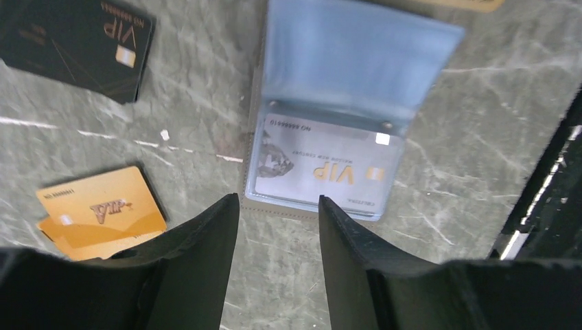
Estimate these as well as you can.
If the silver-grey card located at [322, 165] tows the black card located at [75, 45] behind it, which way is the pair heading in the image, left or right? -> Right
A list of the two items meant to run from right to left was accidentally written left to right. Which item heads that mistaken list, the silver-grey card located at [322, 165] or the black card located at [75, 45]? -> The black card
